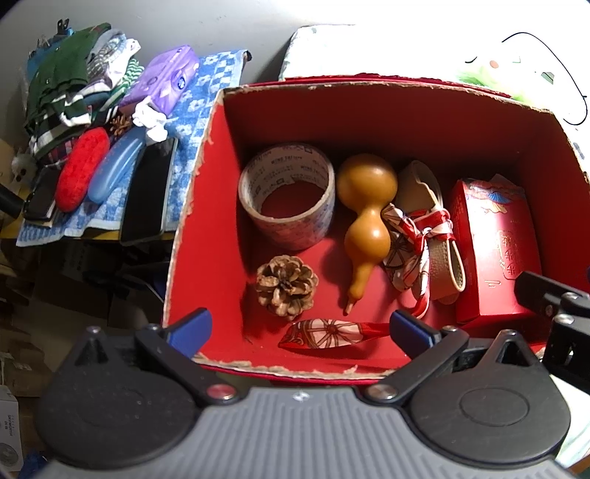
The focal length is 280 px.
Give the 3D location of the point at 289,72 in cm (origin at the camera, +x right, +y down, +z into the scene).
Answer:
(-2.3, -27.9, 38.1)

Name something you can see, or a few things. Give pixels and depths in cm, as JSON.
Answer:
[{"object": "red gift box", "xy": [494, 251], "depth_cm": 19.7}, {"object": "purple pack", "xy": [162, 81], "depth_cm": 35.8}, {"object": "open red cardboard box", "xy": [387, 114], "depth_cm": 19.6}, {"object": "pine cone", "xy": [285, 285], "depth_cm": 20.9}, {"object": "brown gourd", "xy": [366, 217], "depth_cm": 23.2}, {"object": "tape roll", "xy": [288, 199], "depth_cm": 28.5}]

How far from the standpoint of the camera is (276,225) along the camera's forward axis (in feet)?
0.704

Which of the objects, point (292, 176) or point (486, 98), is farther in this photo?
point (292, 176)

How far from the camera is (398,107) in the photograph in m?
0.187

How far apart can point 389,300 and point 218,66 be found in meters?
0.507

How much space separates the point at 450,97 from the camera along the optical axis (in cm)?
16.8

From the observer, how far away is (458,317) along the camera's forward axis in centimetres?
21.0

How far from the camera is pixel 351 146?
236 millimetres

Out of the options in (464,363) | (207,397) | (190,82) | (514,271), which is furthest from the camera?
(190,82)

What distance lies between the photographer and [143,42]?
1.495 ft

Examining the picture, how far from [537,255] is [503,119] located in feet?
0.421

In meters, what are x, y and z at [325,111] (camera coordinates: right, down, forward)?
(0.017, -0.105, 0.198)

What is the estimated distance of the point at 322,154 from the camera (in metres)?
0.226

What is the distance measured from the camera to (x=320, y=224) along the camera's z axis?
235 millimetres

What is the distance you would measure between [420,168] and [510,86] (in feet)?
0.871

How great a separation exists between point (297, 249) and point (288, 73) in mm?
304

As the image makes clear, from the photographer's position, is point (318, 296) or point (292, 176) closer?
point (318, 296)
